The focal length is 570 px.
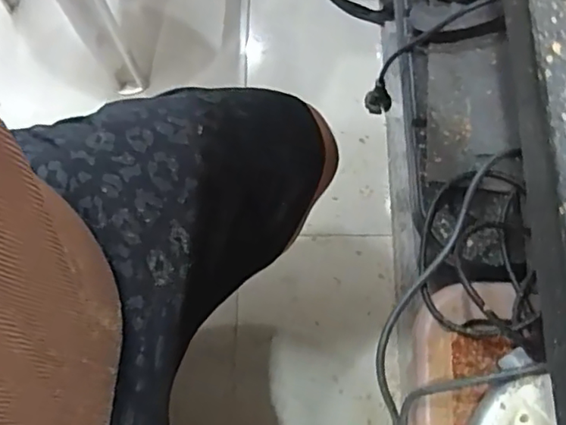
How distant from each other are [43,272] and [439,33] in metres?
0.447

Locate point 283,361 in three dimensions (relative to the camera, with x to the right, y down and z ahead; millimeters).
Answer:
(2, 237, 917)

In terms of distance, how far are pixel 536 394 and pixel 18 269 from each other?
0.381m

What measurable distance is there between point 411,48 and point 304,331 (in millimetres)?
492

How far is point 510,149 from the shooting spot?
1.868 ft

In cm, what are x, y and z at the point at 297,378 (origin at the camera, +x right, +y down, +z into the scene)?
(2.4, 26.3, 91.1)

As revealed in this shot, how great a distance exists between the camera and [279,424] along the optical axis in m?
0.899

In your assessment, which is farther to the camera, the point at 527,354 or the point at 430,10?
the point at 430,10

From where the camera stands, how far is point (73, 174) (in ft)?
1.758

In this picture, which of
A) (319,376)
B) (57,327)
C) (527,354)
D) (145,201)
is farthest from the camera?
(319,376)

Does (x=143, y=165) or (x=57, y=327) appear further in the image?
(x=143, y=165)

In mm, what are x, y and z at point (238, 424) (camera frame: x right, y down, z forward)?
(-69, 332, 909)

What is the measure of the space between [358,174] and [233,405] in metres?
0.433

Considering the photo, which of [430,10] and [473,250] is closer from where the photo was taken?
[473,250]

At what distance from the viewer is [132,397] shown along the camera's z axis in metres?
0.499

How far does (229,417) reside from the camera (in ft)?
2.999

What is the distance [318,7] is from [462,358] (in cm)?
81.7

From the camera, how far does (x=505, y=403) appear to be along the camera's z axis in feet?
1.456

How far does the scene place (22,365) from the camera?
34.1 centimetres

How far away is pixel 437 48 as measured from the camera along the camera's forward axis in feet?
2.009

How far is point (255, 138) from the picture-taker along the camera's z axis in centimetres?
57.2

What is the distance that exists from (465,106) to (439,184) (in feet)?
0.299

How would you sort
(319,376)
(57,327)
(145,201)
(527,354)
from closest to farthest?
(57,327)
(527,354)
(145,201)
(319,376)
